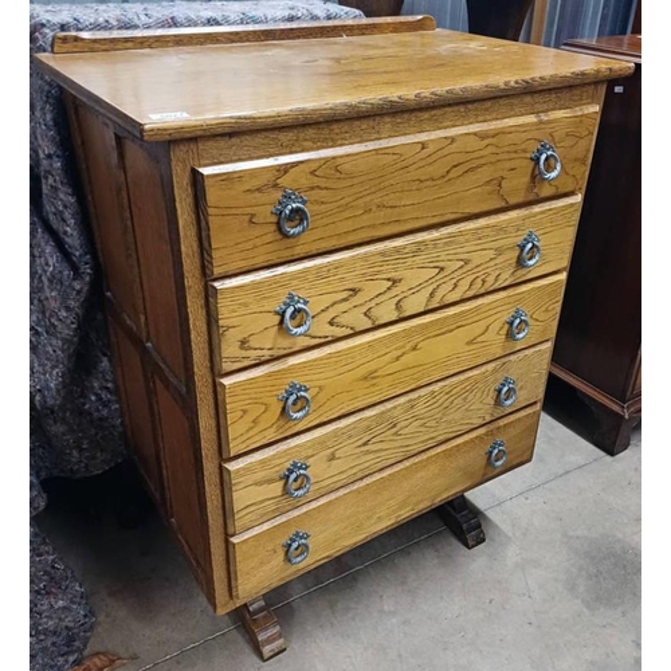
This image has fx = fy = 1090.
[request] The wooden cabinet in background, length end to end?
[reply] 0.83 m.
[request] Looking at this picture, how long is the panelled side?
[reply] 0.77 m.
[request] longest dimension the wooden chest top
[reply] 0.79 m.
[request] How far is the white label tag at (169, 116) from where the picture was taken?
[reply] 1.32 m.
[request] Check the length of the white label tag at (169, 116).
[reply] 0.05 m.
